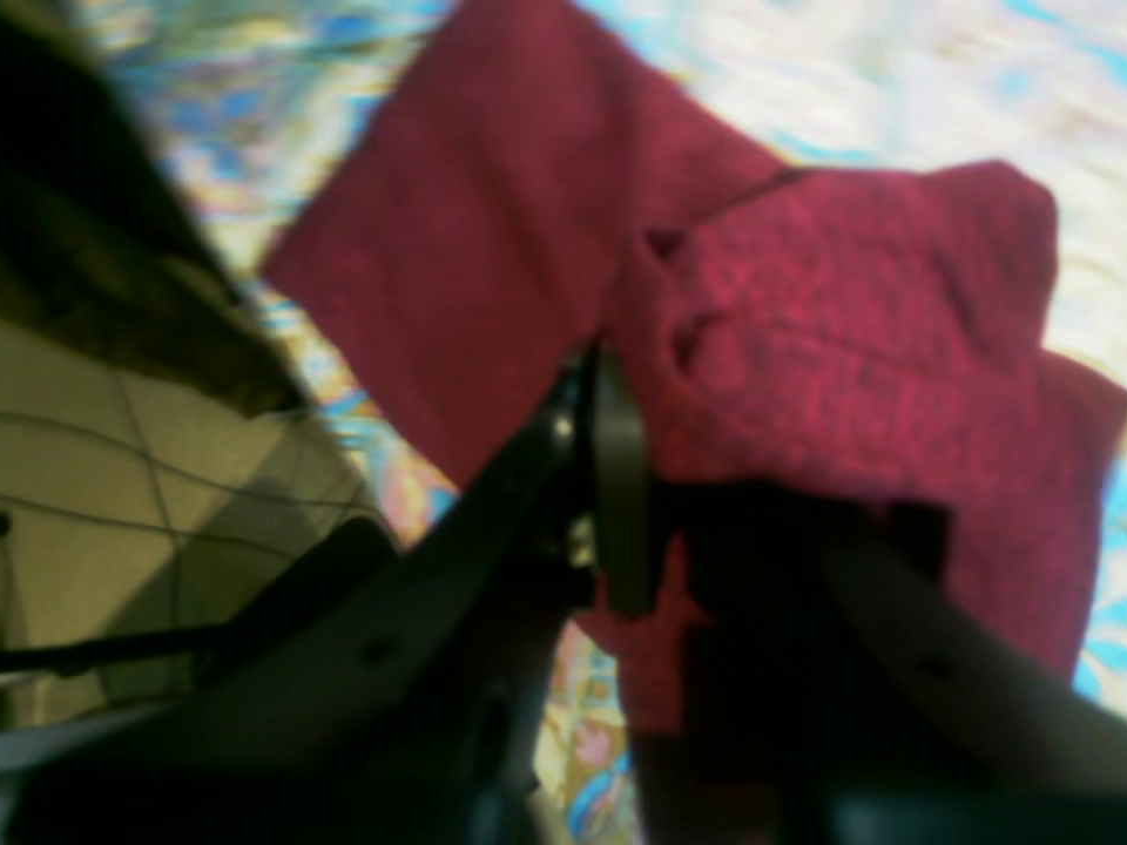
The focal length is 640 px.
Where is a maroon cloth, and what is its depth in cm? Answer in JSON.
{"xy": [549, 213], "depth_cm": 24.0}
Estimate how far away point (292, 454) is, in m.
1.134
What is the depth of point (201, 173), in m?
0.292
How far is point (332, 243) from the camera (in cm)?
26.5
